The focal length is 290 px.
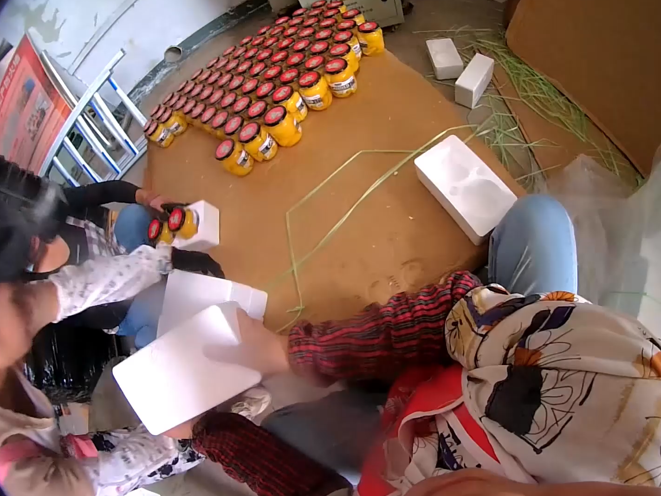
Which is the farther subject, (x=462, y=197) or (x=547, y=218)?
(x=462, y=197)

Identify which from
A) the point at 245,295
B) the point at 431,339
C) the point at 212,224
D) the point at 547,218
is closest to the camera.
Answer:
the point at 431,339

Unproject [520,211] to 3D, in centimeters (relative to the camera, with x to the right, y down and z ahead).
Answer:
(31.6, -6.3, 39.8)

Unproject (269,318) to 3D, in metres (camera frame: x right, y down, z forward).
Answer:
(-0.150, 0.169, 0.667)

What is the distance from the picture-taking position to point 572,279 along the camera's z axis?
34.3 cm

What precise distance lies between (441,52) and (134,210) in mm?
1328

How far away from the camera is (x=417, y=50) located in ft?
3.510

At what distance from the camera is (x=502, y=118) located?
83.6 cm

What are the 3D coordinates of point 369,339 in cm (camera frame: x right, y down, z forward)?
(4.4, 10.8, 32.2)

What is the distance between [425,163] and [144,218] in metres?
0.876

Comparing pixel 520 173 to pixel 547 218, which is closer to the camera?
pixel 547 218

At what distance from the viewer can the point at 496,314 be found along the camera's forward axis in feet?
0.761

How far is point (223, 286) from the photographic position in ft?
1.824

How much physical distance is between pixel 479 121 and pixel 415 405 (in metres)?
0.998

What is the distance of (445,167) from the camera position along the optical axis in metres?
0.557

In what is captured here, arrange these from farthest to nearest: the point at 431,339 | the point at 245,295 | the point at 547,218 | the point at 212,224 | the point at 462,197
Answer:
the point at 212,224, the point at 245,295, the point at 462,197, the point at 547,218, the point at 431,339

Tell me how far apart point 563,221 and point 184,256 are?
0.776 m

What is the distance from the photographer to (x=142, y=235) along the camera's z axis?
78.9cm

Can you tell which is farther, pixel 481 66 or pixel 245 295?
pixel 481 66

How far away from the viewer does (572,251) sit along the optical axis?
34.3 cm

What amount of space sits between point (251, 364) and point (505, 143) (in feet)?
3.271

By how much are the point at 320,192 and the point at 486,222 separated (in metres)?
0.412

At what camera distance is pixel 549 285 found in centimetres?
35.3
